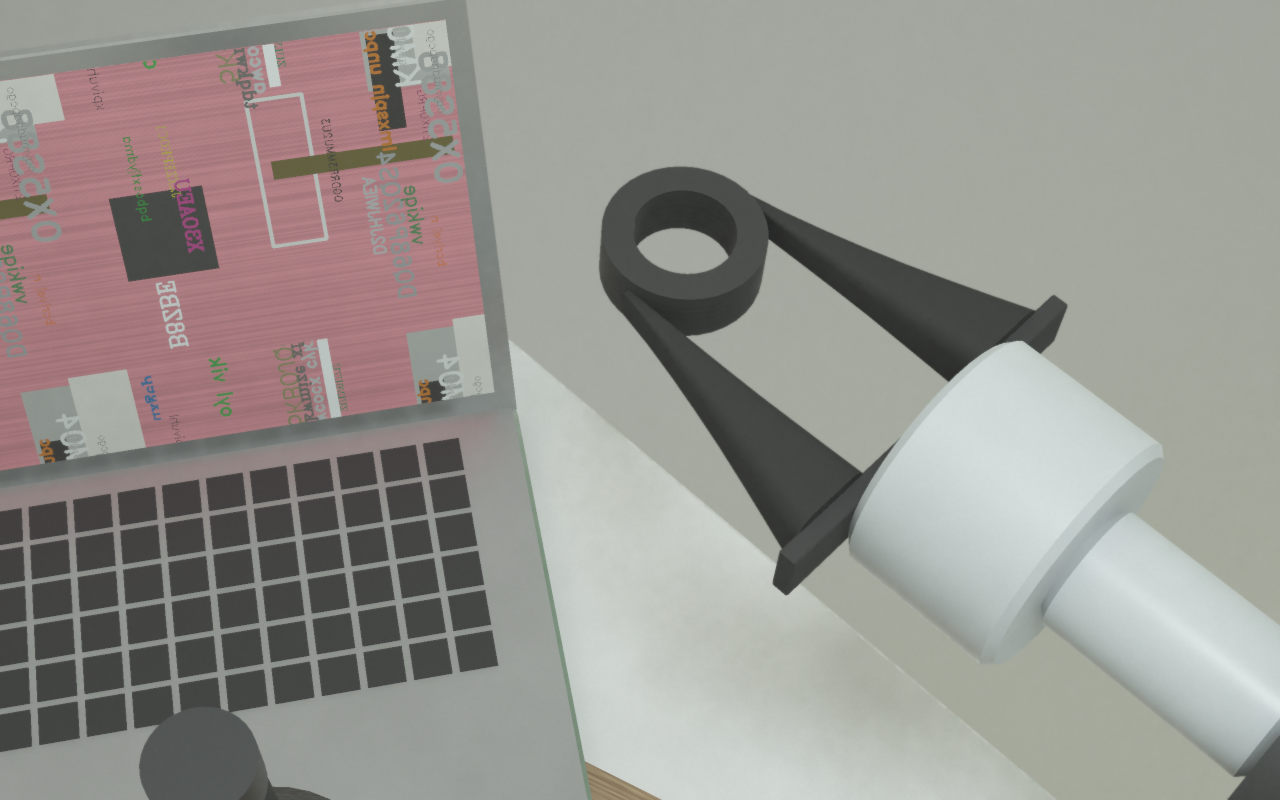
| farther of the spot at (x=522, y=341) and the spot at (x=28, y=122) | the spot at (x=522, y=341) |
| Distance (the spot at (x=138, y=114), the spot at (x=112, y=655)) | 0.222m |
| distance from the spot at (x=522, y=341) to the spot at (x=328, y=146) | 1.043m |
